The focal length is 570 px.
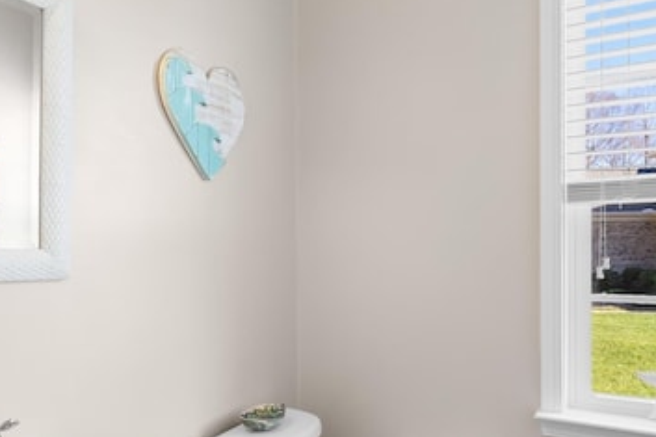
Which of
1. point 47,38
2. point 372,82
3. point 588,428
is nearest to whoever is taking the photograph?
point 47,38

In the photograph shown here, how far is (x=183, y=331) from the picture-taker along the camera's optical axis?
1.58 m

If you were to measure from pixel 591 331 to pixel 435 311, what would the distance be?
46cm

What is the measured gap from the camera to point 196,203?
1.65 m

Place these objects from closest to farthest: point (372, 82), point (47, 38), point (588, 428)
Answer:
point (47, 38)
point (588, 428)
point (372, 82)

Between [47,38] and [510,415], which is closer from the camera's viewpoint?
[47,38]

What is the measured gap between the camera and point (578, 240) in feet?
5.57

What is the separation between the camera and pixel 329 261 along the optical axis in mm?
2014

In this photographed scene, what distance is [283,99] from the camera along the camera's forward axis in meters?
2.05

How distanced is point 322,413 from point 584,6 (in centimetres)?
154

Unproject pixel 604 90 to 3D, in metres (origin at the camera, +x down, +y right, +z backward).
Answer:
(-0.36, 0.80, -1.67)

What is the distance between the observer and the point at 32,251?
120cm

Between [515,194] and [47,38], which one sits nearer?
[47,38]

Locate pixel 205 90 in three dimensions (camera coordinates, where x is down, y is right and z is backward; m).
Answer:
(-0.36, -0.35, -1.68)

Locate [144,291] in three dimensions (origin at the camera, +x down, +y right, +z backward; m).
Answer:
(0.19, -0.47, -1.47)

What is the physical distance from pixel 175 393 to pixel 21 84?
846 millimetres

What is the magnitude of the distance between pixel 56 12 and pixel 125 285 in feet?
2.07

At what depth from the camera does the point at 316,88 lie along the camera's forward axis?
208 cm

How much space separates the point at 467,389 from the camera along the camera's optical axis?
1.74 metres

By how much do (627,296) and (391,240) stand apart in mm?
724

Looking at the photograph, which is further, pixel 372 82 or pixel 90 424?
pixel 372 82

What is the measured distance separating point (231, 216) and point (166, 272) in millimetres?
315

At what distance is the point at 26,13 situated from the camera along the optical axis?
4.11ft
